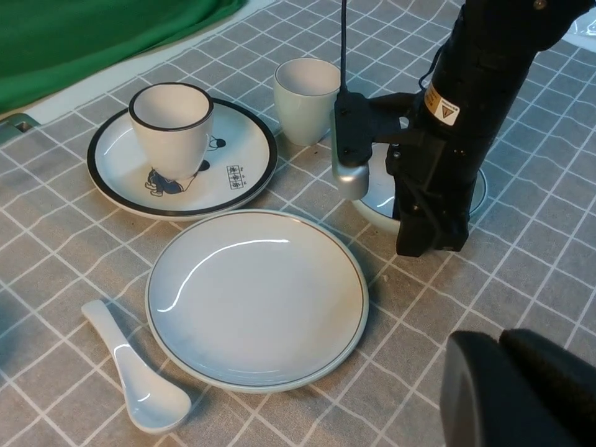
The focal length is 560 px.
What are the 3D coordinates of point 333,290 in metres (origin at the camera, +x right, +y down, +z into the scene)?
(0.030, 0.058, 0.481)

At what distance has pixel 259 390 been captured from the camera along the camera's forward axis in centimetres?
40.4

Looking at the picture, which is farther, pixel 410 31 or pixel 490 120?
pixel 410 31

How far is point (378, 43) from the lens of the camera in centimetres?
79.6

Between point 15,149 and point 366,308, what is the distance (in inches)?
15.88

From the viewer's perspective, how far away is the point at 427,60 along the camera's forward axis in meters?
0.773

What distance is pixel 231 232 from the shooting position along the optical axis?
0.513 meters

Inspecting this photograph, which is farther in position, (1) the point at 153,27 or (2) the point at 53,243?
(1) the point at 153,27

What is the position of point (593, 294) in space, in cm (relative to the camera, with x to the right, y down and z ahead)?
(26.3, 6.4, 51.5)

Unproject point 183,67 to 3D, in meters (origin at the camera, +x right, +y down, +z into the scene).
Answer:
(-0.148, -0.201, 0.722)

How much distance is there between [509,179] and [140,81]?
44.9 centimetres

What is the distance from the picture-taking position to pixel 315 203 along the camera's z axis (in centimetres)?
56.8

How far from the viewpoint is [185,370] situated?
0.410 meters

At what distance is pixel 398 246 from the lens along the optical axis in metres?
0.504

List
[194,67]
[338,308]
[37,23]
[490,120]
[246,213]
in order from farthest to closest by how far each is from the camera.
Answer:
1. [194,67]
2. [37,23]
3. [246,213]
4. [338,308]
5. [490,120]

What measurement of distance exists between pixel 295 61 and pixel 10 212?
327 mm

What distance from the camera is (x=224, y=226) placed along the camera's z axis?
1.684ft

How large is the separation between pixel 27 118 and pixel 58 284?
249 mm

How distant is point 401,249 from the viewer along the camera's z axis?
0.504 metres

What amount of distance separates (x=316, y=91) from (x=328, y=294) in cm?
24.2

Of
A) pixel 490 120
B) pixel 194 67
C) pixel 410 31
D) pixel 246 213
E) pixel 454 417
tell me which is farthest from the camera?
pixel 410 31

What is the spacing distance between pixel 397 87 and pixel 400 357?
0.392 m

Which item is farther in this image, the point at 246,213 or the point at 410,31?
the point at 410,31
